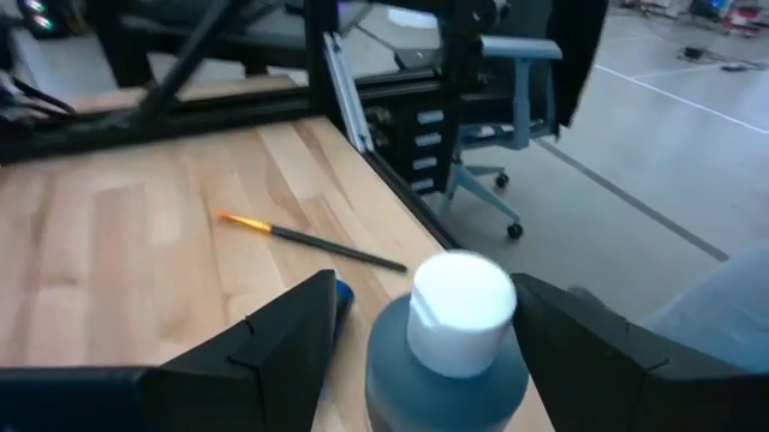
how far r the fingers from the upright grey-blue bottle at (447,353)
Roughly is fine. Something like 0.02m.
